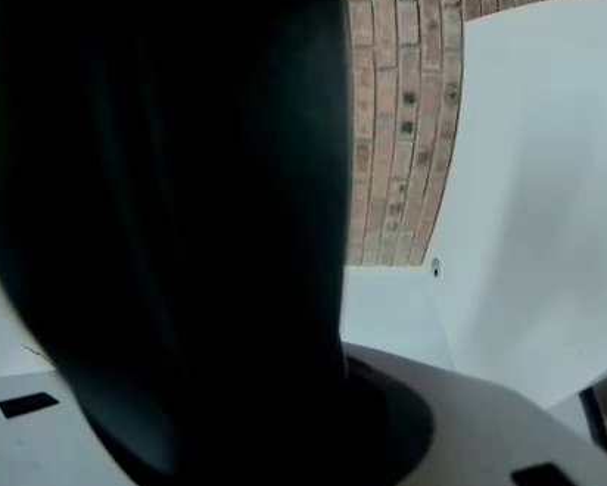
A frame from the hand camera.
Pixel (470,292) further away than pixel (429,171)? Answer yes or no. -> no
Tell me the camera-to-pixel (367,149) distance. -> The camera is 0.69 meters from pixel (367,149).
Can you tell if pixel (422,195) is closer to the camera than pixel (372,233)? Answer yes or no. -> yes
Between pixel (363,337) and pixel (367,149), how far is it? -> I'd say 0.64 meters.
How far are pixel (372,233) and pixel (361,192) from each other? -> About 0.19 meters apart.
